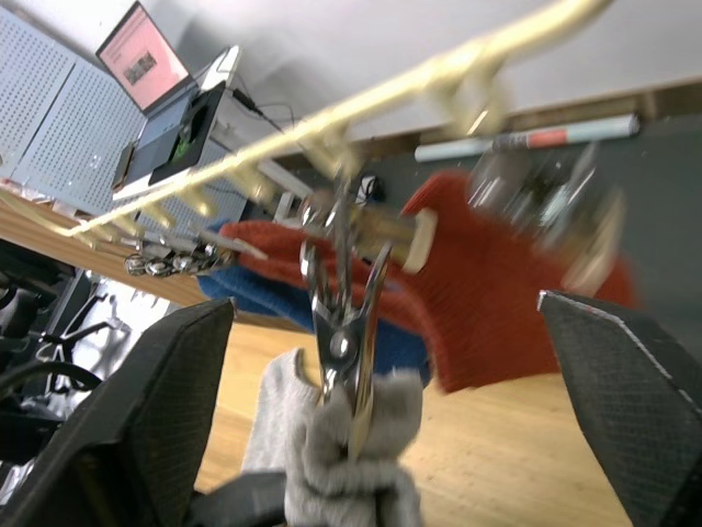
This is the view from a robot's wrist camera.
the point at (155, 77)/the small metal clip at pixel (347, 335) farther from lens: point at (155, 77)
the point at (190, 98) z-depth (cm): 112.9
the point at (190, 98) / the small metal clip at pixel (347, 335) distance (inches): 46.8
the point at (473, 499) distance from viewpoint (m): 0.291
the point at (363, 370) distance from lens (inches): 4.3
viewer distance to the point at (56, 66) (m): 1.397
